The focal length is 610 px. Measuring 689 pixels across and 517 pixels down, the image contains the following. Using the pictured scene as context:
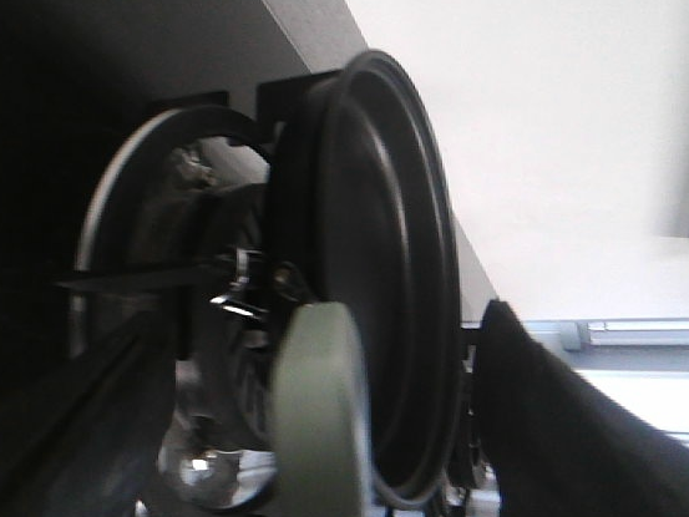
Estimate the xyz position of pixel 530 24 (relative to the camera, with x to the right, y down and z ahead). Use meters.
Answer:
(0.141, -0.178, 0.458)

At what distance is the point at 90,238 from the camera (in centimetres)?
19.0

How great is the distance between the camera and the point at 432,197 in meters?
0.298

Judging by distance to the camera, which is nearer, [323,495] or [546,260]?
[323,495]

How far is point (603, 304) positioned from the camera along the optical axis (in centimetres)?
105.7

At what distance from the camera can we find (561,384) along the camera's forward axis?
89mm

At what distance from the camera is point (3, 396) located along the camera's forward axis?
0.173 m

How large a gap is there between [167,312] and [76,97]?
7.8cm

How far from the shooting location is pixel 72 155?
0.200 meters

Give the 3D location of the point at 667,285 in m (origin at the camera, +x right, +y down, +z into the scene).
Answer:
(0.495, 0.041, 0.950)

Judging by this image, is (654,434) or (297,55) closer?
(654,434)

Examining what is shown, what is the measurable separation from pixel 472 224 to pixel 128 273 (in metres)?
0.704

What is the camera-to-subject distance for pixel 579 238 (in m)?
0.829

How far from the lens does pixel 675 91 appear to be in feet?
1.706

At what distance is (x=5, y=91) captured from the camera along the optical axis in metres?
0.178

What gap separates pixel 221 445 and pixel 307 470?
15.3 cm

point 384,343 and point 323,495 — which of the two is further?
point 384,343

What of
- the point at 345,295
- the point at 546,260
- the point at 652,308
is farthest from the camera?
the point at 652,308

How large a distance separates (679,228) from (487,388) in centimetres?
77.0

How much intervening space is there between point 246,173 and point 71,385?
7.86 inches

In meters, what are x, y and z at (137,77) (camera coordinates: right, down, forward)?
(-0.080, -0.070, 0.233)

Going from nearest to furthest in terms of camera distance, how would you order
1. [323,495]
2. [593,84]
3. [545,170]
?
[323,495], [593,84], [545,170]

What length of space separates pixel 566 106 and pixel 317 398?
525mm
